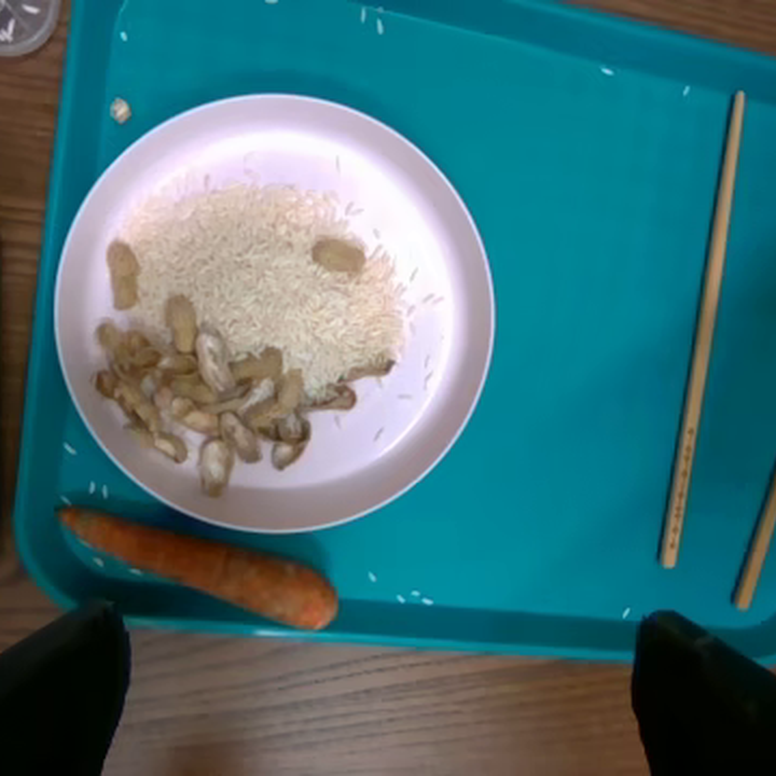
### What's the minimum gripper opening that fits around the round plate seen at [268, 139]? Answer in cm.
18.7 centimeters, roughly.

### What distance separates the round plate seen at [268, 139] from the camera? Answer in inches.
11.8 inches from the camera.

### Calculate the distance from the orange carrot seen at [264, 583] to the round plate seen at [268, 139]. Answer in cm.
About 19.1 centimeters.

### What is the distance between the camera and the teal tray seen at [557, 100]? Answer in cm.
Depth: 33.0 centimeters.

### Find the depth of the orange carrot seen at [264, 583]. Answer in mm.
That's 302 millimeters.

